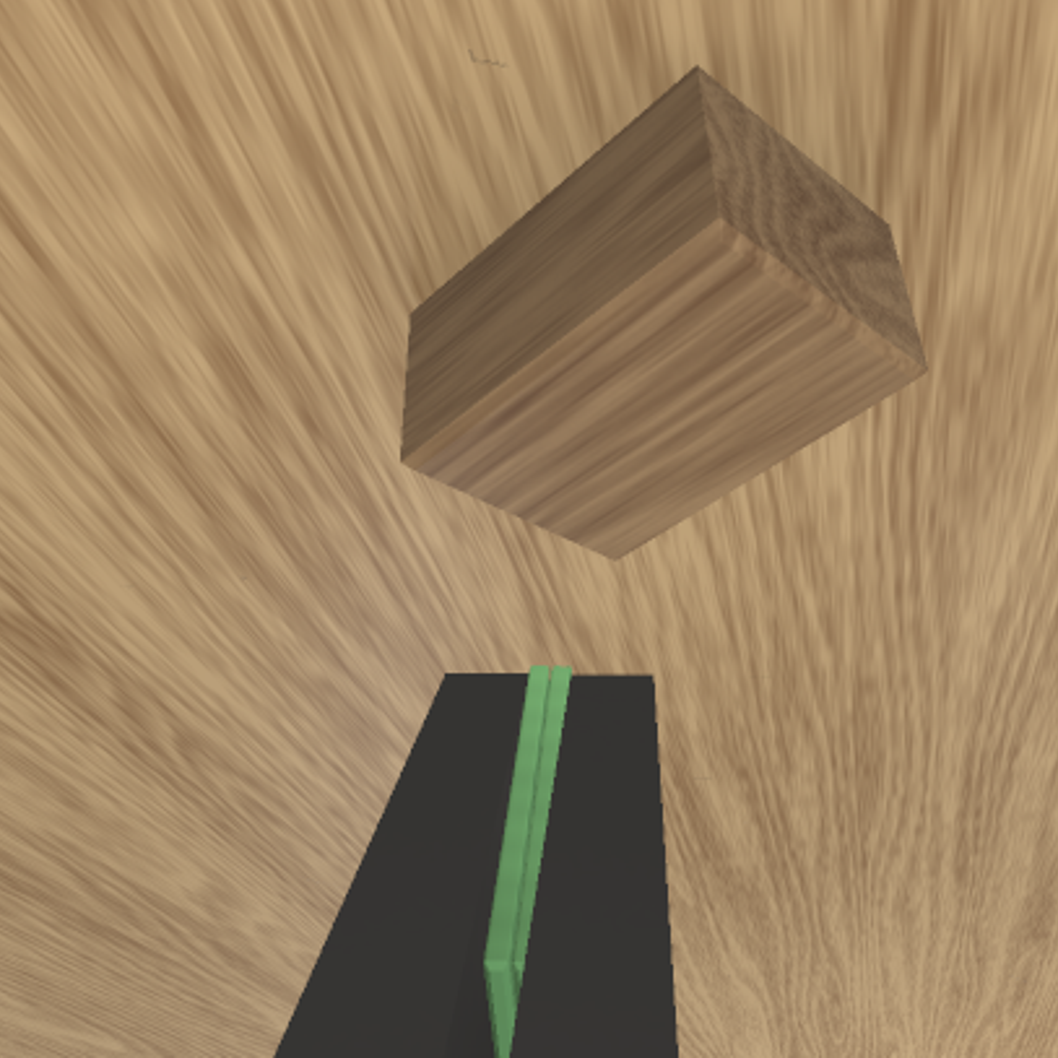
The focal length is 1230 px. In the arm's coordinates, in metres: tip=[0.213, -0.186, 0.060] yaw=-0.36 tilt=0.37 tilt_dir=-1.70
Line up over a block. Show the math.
Block: pixel (658, 328)
Going straight down, the gripper lands at: (547, 353)
Error right in the image ≈ 0.011 m
Error up in the image ≈ 0.004 m
Image right, in the arm's axes = (cos(yaw), sin(yaw)) = (cos(-0.36), sin(-0.36)) = (0.936, -0.352)
Image up, in the arm's axes = (-sin(yaw), cos(yaw)) = (0.352, 0.936)
Move = error right * image right + error up * image up = 0.011 * (0.936, -0.352) + 0.004 * (0.352, 0.936) = (0.012, 0.000) m
Target = tip + move = (0.213, -0.186) + (0.012, 0.000) = (0.225, -0.186) m
Length of the move = sqrt(0.012^2 + 0.000^2) = 0.012 m
Lined up to begin with (within 0.02 m)? 0.012 < 0.02, so yes
